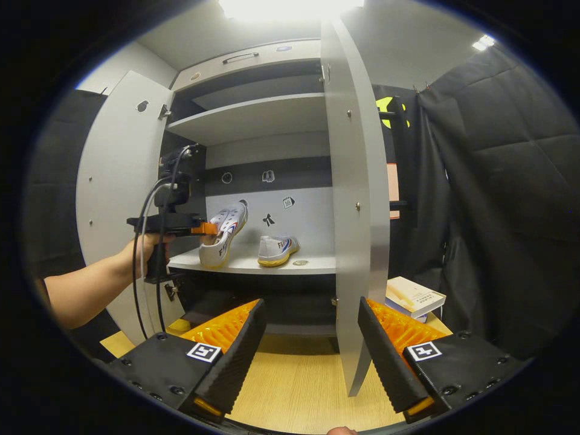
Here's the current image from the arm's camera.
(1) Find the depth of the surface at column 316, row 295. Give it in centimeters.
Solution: 59.3 centimeters
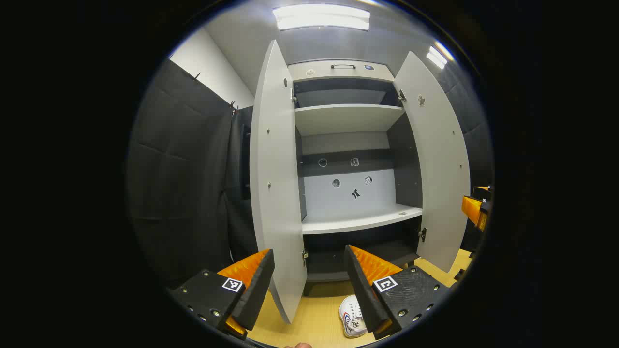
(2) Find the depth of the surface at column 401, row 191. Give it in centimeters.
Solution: 59.5 centimeters
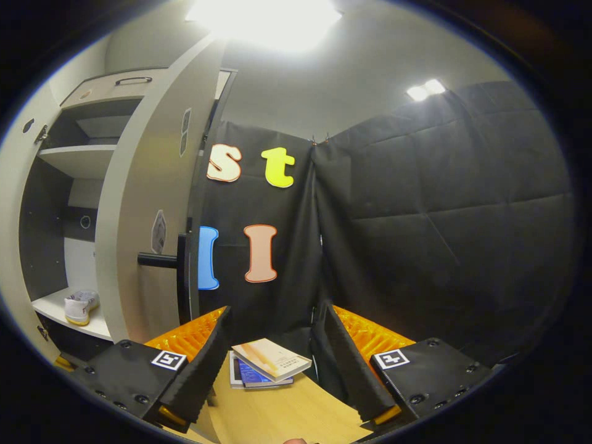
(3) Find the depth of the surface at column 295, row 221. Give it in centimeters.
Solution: 103.6 centimeters
